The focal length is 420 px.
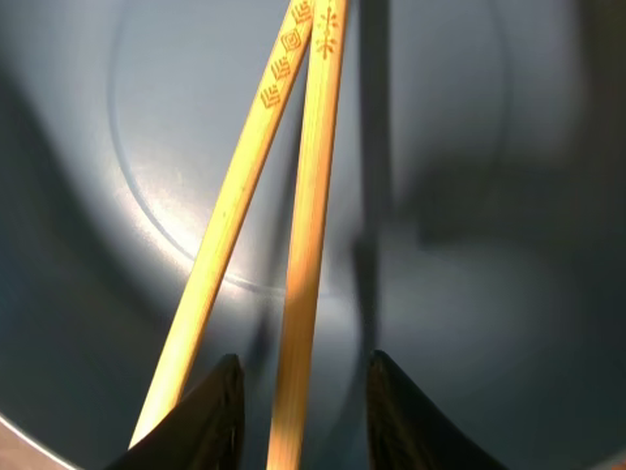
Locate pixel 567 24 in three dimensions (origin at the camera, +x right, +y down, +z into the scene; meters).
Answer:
(0.063, -0.052, 0.106)

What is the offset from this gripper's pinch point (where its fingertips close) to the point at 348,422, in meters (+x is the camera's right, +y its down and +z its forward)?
(0.014, 0.019, 0.026)

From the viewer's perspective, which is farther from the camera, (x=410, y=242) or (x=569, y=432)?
(x=410, y=242)

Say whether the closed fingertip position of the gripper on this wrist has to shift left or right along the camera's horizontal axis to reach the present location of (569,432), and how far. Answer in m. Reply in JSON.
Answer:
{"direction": "right", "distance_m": 0.060}

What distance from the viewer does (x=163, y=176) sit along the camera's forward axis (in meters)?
0.131

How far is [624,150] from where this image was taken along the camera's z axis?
0.103 meters

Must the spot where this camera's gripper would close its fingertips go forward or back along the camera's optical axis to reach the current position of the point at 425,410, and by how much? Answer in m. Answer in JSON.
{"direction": "back", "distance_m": 0.028}

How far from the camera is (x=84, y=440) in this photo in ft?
0.339

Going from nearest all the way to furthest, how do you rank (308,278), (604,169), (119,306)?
(308,278) → (604,169) → (119,306)

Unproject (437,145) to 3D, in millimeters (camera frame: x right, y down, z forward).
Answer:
(35, -25, 121)

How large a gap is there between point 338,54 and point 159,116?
66mm

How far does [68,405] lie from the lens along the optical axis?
0.106 m

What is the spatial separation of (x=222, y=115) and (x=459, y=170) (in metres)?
0.071

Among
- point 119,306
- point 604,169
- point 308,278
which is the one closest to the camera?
point 308,278

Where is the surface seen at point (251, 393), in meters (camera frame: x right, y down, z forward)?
(-0.019, 0.048, 0.129)

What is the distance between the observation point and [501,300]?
0.118 m

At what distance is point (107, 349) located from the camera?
11.9 cm

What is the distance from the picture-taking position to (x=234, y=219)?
0.296 ft

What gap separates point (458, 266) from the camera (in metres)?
0.126

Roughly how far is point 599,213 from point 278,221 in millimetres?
85

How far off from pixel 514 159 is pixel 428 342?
0.057m

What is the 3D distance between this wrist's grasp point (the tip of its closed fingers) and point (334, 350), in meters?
0.041

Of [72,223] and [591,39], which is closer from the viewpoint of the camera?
[591,39]

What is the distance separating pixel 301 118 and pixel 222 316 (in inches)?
2.63

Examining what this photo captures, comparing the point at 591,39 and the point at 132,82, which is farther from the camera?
the point at 132,82

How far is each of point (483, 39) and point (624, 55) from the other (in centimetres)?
3.2

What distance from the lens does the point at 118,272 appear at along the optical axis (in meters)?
0.131
